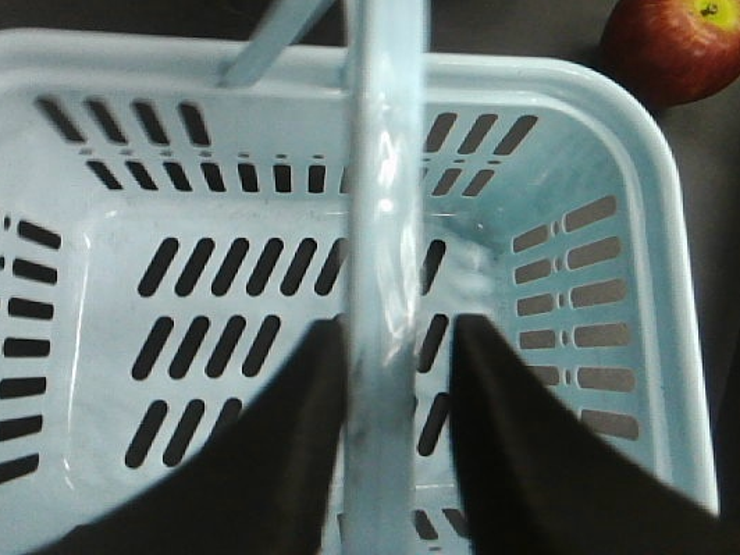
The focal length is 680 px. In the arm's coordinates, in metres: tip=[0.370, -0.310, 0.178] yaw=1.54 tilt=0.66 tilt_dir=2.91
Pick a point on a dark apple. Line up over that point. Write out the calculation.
Dark apple: at (680, 34)
Going straight down, the gripper lands at: (401, 365)
Error right in the image ≈ 0.173 m
Error up in the image ≈ 0.170 m
Image right, in the arm's axes = (cos(yaw), sin(yaw)) = (cos(1.54), sin(1.54)) = (0.031, 1.000)
Image up, in the arm's axes = (-sin(yaw), cos(yaw)) = (-1.000, 0.031)
Move = error right * image right + error up * image up = 0.173 * (0.031, 1.000) + 0.170 * (-1.000, 0.031) = (-0.165, 0.178) m
Target = tip + move = (0.370, -0.310) + (-0.165, 0.178) = (0.205, -0.132) m
Length of the move = sqrt((-0.165)^2 + 0.178^2) = 0.243 m
Lined up to begin with (within 0.02 m)? 0.243 >= 0.02, so no
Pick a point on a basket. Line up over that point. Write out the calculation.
Basket: at (170, 187)
Going straight down, the gripper lands at: (401, 365)
Error right in the image ≈ -0.077 m
Error up in the image ≈ 0.090 m
Image right, in the arm's axes = (cos(yaw), sin(yaw)) = (cos(1.54), sin(1.54)) = (0.031, 1.000)
Image up, in the arm's axes = (-sin(yaw), cos(yaw)) = (-1.000, 0.031)
Move = error right * image right + error up * image up = -0.077 * (0.031, 1.000) + 0.090 * (-1.000, 0.031) = (-0.092, -0.074) m
Target = tip + move = (0.370, -0.310) + (-0.092, -0.074) = (0.278, -0.384) m
Length of the move = sqrt((-0.092)^2 + (-0.074)^2) = 0.118 m
Lined up to begin with (within 0.02 m)? 0.118 >= 0.02, so no
